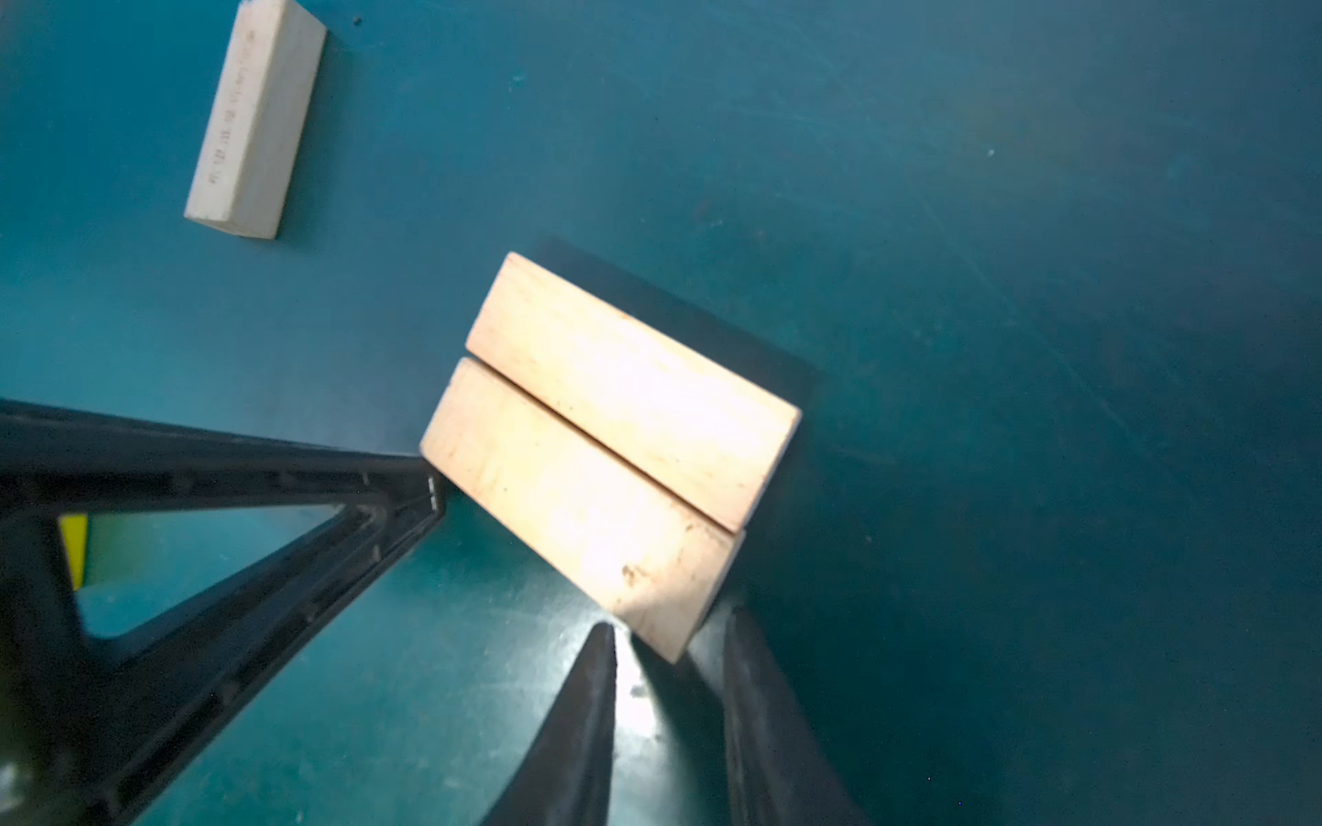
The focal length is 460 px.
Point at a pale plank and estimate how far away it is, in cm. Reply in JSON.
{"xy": [644, 555], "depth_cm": 8.9}
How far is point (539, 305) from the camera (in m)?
0.106
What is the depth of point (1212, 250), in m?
0.081
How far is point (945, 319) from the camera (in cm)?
9.3
